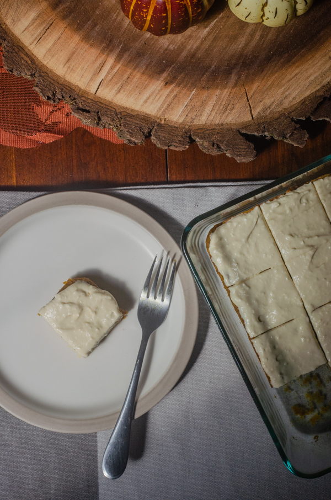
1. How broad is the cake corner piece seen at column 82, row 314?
approx. 0.056 m
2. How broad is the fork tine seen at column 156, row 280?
approx. 0.003 m
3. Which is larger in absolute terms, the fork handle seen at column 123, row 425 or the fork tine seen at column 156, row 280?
the fork handle
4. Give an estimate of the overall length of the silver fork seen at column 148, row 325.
approx. 0.189 m
